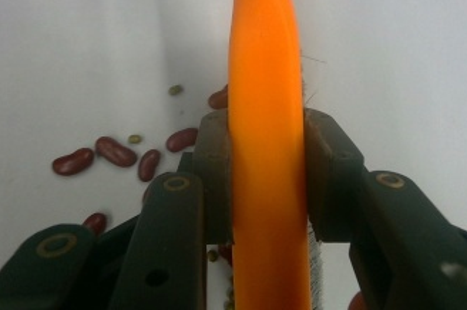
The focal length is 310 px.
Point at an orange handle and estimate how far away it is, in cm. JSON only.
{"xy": [265, 94], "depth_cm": 7.7}
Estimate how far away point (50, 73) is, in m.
0.123
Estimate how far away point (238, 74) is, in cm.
7.9
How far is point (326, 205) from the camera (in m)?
0.072
